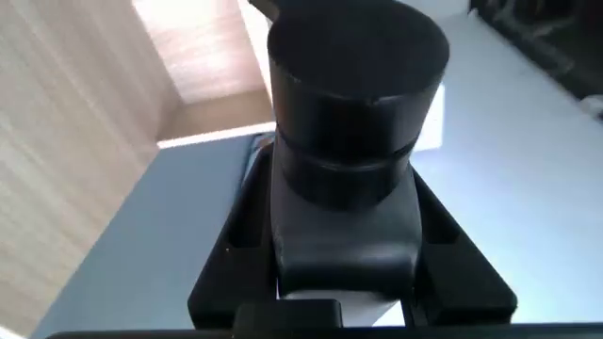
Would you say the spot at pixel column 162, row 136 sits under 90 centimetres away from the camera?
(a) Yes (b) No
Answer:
a
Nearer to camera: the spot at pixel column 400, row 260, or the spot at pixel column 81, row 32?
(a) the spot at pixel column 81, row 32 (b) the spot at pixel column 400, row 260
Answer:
b
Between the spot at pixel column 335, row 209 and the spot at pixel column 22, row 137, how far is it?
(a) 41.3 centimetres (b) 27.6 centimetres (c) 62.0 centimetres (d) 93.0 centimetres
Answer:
a
